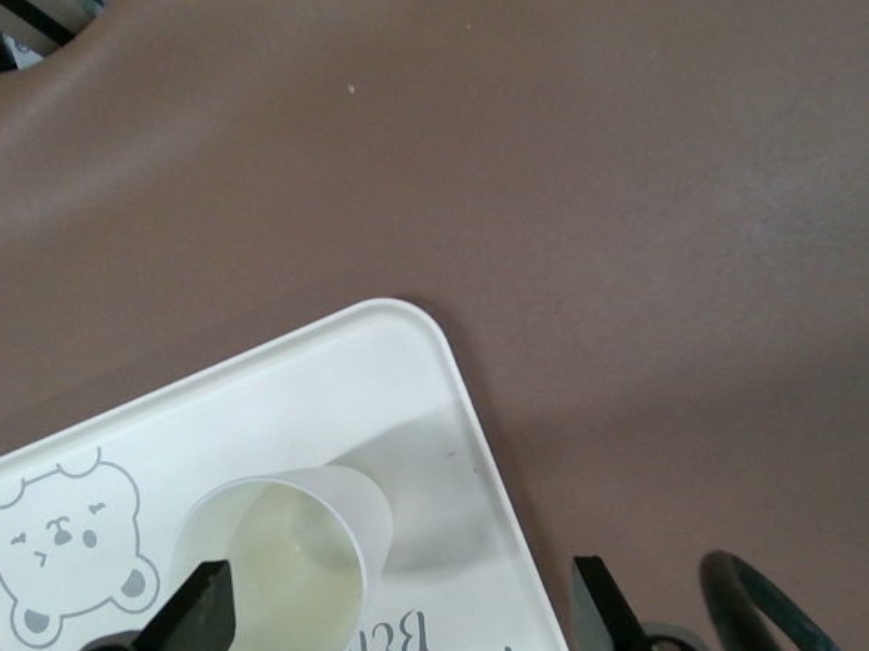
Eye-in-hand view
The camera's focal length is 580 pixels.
Answer left or right: which side of the cup at (303, 534) is the hand on in the photo?
right

Is the tray at (362, 389) down or up from the cup at (303, 534) as it appears in the image?
up

Is the gripper located left or right of the tray at (362, 389) in the camera view?
right

